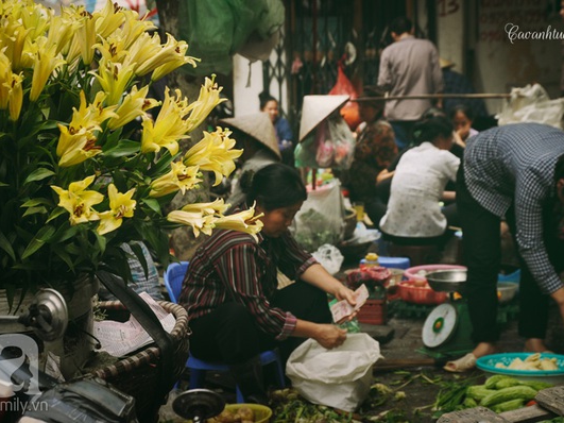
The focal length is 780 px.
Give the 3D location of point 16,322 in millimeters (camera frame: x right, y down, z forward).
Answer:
(-579, 242, 1704)

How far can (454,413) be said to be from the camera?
9.24ft

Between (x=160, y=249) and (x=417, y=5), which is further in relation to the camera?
(x=417, y=5)

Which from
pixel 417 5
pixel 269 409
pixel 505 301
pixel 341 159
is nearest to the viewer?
pixel 269 409

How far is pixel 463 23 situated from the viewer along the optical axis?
35.5 feet

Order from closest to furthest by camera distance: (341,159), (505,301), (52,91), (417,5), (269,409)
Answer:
(52,91), (269,409), (505,301), (341,159), (417,5)

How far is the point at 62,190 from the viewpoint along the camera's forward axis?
1.68m

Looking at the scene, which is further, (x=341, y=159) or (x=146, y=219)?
(x=341, y=159)

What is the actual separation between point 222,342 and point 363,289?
2.95 ft

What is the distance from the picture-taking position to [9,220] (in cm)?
182

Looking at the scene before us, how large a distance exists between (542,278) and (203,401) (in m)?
3.09

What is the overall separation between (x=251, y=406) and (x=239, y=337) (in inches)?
15.5

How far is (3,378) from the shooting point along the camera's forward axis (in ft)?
5.04

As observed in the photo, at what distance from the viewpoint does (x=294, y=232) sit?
711 centimetres

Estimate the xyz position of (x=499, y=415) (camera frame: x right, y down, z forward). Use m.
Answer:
(0.80, 0.75, 2.87)

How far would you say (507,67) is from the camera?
10.4m

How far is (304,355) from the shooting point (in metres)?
4.39

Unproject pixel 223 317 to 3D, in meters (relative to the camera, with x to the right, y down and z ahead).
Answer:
(-0.31, 0.56, 4.17)

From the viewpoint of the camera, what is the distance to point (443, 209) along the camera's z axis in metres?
7.32

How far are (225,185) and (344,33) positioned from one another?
4652 mm

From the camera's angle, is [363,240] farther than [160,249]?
Yes

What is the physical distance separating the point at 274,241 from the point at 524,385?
63.3 inches

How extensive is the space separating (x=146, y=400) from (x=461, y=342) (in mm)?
3792
